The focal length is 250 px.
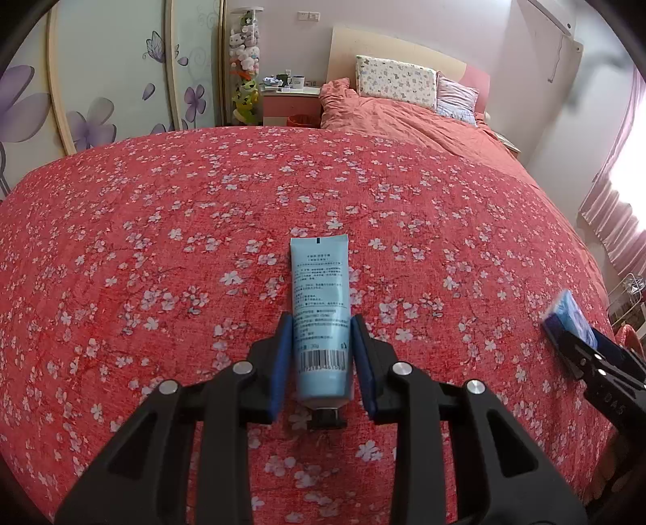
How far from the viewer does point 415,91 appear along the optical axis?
1.43 m

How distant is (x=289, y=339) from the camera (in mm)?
99

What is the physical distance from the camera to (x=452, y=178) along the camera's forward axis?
0.880 ft

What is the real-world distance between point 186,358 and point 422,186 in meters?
0.25

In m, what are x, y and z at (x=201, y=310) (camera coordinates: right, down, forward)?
(-0.068, 0.026, 0.126)

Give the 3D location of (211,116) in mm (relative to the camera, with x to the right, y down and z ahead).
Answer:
(-849, -1133, 1531)

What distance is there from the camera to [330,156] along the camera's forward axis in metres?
0.26

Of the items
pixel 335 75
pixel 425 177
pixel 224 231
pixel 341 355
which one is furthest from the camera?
pixel 335 75

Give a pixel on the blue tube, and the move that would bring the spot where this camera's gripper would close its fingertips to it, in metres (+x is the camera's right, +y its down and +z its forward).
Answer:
[320, 311], offset (-0.001, -0.014, -0.020)

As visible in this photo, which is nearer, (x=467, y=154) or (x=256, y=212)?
(x=256, y=212)

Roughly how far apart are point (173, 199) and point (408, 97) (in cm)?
188.1

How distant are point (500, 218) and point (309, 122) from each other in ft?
5.30

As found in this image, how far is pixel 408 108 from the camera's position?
1409 mm

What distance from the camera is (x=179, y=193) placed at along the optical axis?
0.618 ft

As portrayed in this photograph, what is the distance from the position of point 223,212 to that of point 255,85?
1890mm

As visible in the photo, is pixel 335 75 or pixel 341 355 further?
pixel 335 75

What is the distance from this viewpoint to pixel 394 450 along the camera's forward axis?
91 millimetres

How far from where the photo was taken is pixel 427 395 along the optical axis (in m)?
0.06
